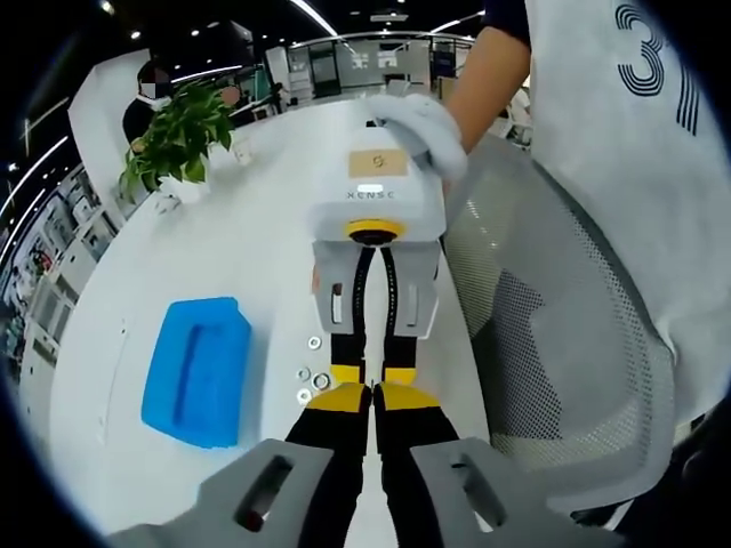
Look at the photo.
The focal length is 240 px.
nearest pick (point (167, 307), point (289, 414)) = point (289, 414)
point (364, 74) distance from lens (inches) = 175
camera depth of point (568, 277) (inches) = 7
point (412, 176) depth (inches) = 4
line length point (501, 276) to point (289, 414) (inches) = 11
